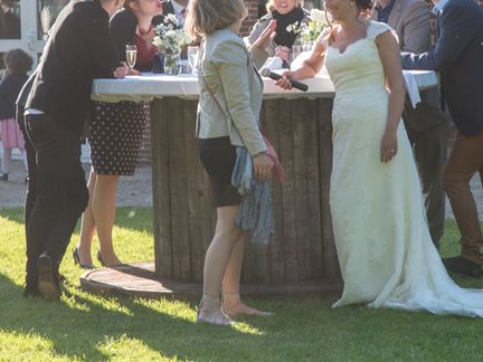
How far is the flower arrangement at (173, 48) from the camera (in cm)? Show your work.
Edge pixels: (164, 15), (181, 72)
Actual size ~ 33.8 cm
Size in pixels = sqrt((181 - 164)**2 + (72 - 15)**2) = 59 px
Focal length ~ 2360 px
Depth = focal length * actual size / size in pixels = 2360 * 33.8 / 59 = 1352.0 cm
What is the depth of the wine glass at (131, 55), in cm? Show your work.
Edge pixels: (131, 44), (131, 69)
Actual size ~ 13.5 cm
Size in pixels = 69 - 44 = 25 px
Depth = focal length * actual size / size in pixels = 2360 * 13.5 / 25 = 1274.4 cm
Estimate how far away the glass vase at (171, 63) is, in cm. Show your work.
Edge pixels: (171, 53), (171, 74)
Actual size ~ 12.1 cm
Size in pixels = 74 - 53 = 21 px
Depth = focal length * actual size / size in pixels = 2360 * 12.1 / 21 = 1359.8 cm
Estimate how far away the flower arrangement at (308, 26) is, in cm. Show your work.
Edge pixels: (296, 40), (327, 17)
Actual size ~ 22.2 cm
Size in pixels = sqrt((327 - 296)**2 + (40 - 17)**2) = 39 px
Depth = focal length * actual size / size in pixels = 2360 * 22.2 / 39 = 1343.4 cm
